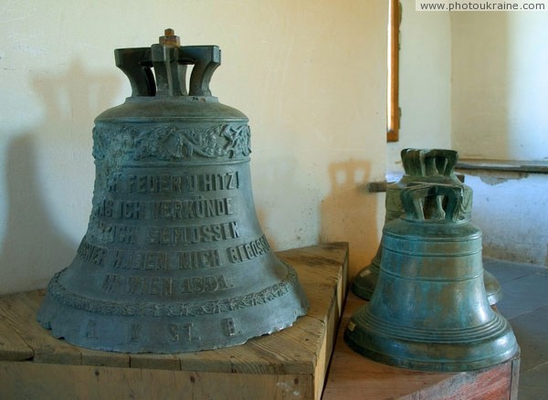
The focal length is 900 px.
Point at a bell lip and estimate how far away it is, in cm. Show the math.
Pixel: (150, 324)
Opposite edges: (42, 326), (307, 311)
Apparent span = sqrt((307 - 42)**2 + (326 - 311)**2) = 265 px
Real span ~ 60.4 cm
Distance from the camera = focal length * real span / apparent span = 900 * 60.4 / 265 = 205.1 cm
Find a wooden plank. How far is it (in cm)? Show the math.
Pixel: (155, 362)
Opposite edges: (130, 359), (180, 363)
Apparent span = sqrt((180 - 130)**2 + (363 - 359)**2) = 50 px
Real span ~ 10.9 cm
Distance from the camera = focal length * real span / apparent span = 900 * 10.9 / 50 = 196.2 cm
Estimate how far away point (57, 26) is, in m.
2.364
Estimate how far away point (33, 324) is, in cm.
213.4
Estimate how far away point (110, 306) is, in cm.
199.6
